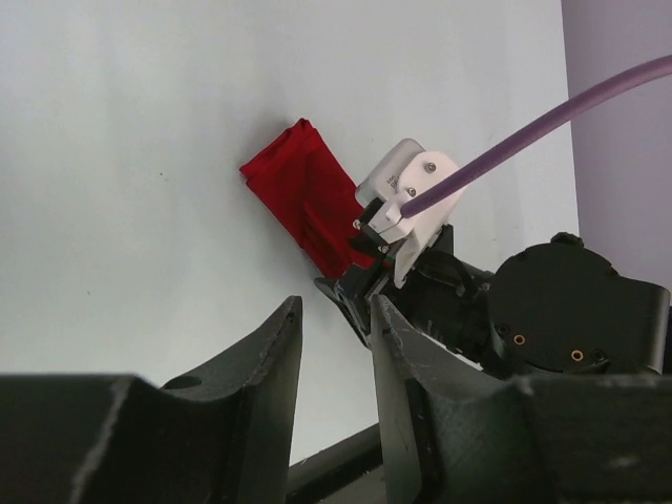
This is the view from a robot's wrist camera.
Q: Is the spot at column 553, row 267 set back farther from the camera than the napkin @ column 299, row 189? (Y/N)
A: N
